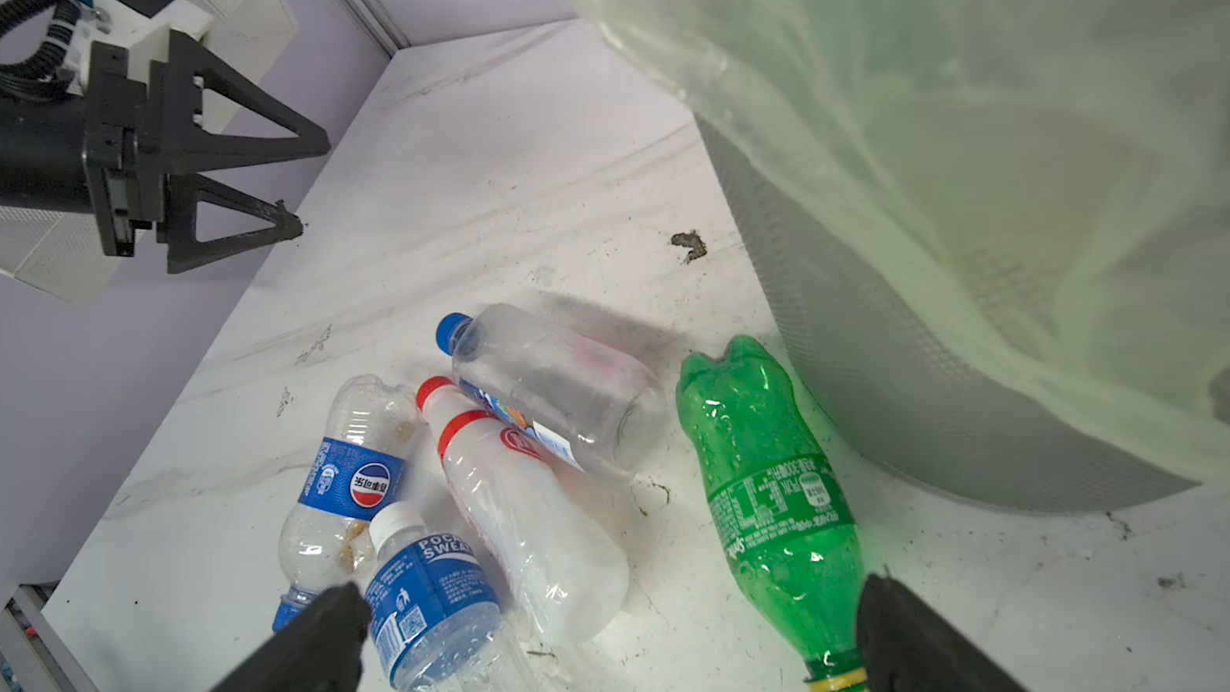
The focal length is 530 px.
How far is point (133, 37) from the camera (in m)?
0.29
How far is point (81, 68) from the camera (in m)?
0.27
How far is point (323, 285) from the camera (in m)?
0.55
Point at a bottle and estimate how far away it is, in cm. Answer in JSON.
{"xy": [788, 533], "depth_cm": 22.1}
